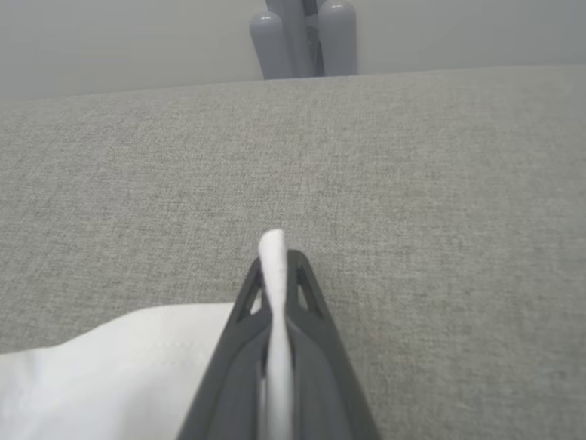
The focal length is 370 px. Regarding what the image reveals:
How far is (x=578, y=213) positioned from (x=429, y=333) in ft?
0.175

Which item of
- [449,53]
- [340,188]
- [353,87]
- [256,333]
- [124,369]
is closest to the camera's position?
[256,333]

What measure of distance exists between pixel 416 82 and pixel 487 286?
8.6cm

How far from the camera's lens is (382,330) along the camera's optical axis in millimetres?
92

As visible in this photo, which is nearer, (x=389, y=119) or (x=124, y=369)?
(x=124, y=369)

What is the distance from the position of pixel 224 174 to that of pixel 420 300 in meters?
0.075

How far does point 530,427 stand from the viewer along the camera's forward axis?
7.7 centimetres

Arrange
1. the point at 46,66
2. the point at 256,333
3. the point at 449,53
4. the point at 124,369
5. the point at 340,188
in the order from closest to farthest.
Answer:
the point at 256,333 < the point at 124,369 < the point at 340,188 < the point at 449,53 < the point at 46,66

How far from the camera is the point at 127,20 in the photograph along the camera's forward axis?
0.422 meters

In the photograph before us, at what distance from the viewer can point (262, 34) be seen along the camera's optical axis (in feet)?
1.355

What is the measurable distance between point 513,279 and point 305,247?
53 millimetres

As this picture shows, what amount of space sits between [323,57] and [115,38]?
25.2 cm

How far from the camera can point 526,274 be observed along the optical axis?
0.094 meters

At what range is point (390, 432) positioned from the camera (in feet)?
0.264

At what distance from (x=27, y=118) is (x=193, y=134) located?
0.101 metres

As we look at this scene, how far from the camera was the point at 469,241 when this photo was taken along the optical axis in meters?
0.101

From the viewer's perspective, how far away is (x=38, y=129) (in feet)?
0.561

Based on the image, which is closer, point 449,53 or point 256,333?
point 256,333

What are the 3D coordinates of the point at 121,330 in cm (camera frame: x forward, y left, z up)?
(10.1, 4.8, -3.1)

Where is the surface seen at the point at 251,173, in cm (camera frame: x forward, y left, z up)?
(12.8, 1.4, 1.6)

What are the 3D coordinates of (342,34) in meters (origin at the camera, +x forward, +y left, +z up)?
(0.399, -0.052, 0.195)

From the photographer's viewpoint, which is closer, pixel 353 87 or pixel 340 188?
pixel 340 188

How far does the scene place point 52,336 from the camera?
106 millimetres
